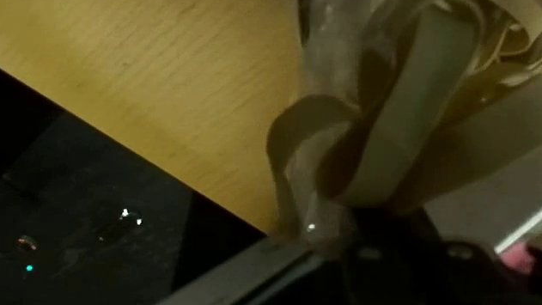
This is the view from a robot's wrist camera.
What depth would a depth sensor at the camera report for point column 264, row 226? 22.5 inches
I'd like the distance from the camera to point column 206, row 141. 19.7 inches
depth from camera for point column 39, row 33 17.4 inches
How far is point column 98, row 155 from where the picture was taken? 64.0 inches
